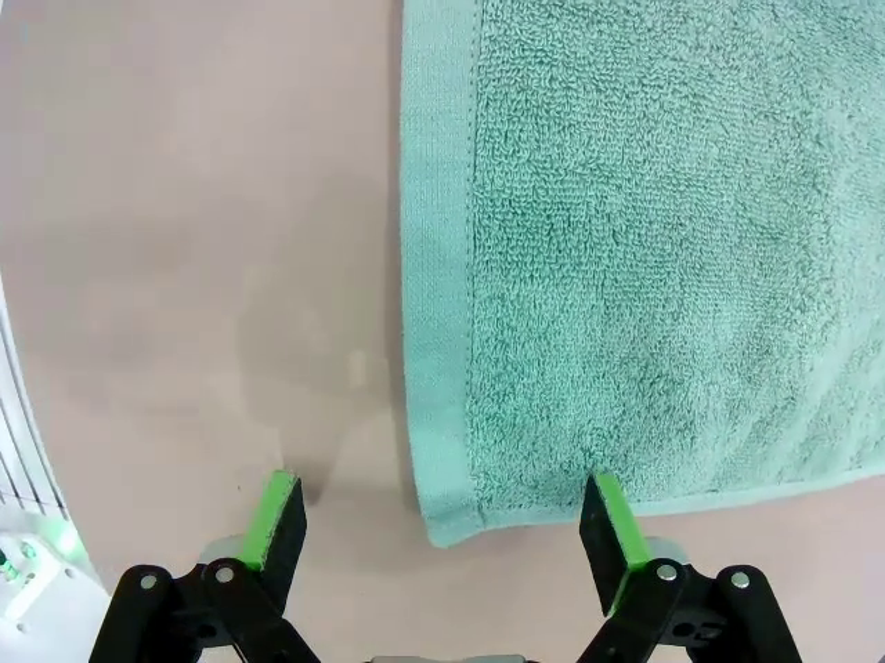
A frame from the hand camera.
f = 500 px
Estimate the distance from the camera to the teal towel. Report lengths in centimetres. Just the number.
11.8
